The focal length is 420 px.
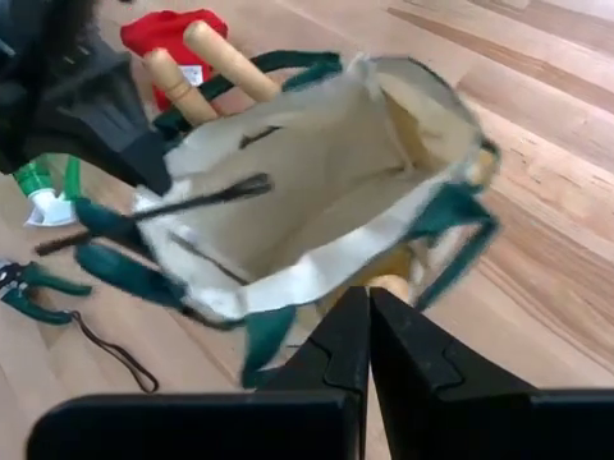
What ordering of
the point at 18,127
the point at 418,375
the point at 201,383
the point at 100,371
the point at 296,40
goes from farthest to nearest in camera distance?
the point at 296,40 > the point at 100,371 > the point at 201,383 > the point at 18,127 > the point at 418,375

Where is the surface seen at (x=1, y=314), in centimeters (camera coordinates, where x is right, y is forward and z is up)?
(-33.5, 47.4, -9.4)

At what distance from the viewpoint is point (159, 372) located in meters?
0.380

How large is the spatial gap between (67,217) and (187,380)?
234 mm

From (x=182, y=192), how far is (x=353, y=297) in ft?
0.607

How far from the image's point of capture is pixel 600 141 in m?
0.302

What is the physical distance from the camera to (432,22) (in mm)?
390

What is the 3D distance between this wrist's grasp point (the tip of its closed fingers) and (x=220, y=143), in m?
0.174

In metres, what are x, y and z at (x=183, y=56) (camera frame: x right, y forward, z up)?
(-0.122, 0.418, 0.172)

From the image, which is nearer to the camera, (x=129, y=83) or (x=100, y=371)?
(x=129, y=83)

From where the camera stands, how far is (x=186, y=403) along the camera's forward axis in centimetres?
3.5

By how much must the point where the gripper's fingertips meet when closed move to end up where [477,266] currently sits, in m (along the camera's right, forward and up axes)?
(0.112, 0.198, -0.009)

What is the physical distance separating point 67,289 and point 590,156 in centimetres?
49.8

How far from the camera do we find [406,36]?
0.396 metres

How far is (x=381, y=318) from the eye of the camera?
0.084 m

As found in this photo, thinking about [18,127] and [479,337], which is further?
[479,337]

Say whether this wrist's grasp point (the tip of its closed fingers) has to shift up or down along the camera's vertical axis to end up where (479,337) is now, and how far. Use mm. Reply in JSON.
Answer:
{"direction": "down", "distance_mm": 60}

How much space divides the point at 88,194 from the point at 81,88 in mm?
295

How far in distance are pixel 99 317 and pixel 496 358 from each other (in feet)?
1.209

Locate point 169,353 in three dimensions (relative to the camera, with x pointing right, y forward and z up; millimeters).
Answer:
(-124, 383, -112)

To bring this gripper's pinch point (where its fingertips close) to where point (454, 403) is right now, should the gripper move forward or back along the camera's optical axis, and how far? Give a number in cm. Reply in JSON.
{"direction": "back", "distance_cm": 5.7}

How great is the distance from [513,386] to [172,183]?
236 mm

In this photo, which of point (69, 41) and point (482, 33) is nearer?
point (69, 41)

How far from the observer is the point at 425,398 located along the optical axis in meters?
0.060

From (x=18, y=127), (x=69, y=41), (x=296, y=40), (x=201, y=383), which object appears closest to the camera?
(x=69, y=41)

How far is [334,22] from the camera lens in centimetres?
43.4

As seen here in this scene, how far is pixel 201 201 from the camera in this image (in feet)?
0.830
